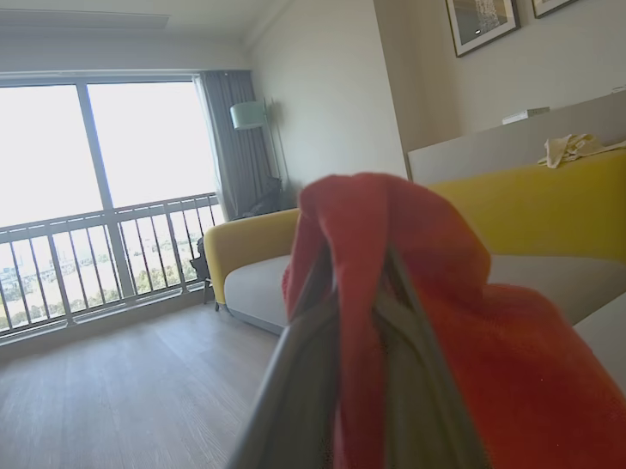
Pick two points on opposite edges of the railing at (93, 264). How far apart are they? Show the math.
True size ~ 71.3 cm
Edge pixels: (83, 213), (103, 310)
Size in the image = sqrt((103 - 83)**2 + (310 - 213)**2) = 99 px
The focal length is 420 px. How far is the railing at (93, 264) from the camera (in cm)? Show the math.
Depth = focal length * true size / size in the image = 420 * 71.3 / 99 = 302.5 cm
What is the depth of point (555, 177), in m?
1.338
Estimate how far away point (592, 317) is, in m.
0.821
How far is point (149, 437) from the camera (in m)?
1.388
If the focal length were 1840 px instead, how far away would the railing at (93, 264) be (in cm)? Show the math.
Depth = focal length * true size / size in the image = 1840 * 71.3 / 99 = 1325.2 cm
